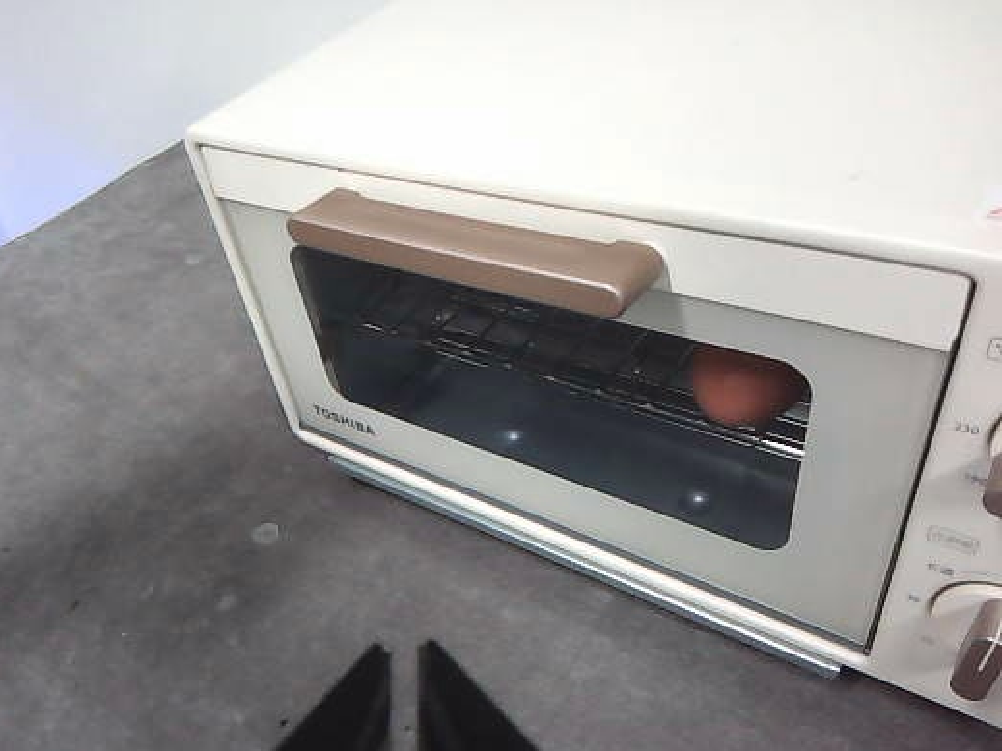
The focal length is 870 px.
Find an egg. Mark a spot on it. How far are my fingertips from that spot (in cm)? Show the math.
Where the fingertips would meet: at (406, 669), depth ≈ 12.3 cm
Egg: at (742, 390), depth ≈ 30.8 cm
Forward = object depth − fingertip depth = 30.8 − 12.3 = 18.5 cm
Right of the fingertips ≈ 12.0 cm
Down from the fingertips ≈ -5.4 cm
Total distance = √(forward² + right² + down²) = √(18.5² + 12.0² + (-5.4)²) = 22.7 cm
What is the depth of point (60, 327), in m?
0.677
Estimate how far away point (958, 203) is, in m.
0.227
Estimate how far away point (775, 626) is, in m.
0.341
